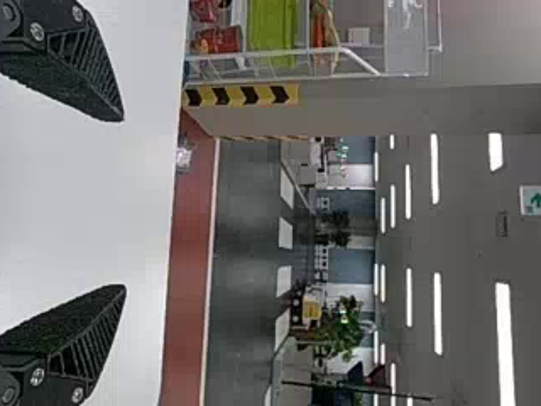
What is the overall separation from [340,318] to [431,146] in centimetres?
454.3

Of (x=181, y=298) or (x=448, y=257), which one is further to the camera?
(x=448, y=257)

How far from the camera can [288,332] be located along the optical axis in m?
8.167

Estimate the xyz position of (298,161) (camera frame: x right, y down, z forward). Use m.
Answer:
(0.549, -0.824, 7.323)

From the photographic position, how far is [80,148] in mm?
369

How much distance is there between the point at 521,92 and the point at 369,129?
951 millimetres

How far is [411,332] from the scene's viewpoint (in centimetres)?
797.4

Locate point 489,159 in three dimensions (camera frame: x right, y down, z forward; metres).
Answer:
(2.442, -0.481, 4.100)

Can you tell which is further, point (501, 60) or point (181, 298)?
point (181, 298)

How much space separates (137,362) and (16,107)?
33.8cm

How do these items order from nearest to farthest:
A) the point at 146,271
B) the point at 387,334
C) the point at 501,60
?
the point at 146,271
the point at 501,60
the point at 387,334

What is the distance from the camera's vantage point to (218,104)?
2.378 m

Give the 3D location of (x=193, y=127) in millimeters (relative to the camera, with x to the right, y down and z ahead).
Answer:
(-587, -572, 2781)

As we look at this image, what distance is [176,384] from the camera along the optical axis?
8.384 ft

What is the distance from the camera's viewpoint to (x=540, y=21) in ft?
6.676

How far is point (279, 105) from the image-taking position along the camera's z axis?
2405 mm

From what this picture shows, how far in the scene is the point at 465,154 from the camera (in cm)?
487.1

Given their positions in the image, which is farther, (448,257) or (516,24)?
(448,257)

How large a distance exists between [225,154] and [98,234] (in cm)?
328.5

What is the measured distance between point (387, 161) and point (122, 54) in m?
10.619

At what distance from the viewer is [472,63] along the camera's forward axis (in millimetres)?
2068

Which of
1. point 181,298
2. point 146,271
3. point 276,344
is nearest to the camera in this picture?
point 146,271

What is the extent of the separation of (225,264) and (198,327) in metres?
0.798
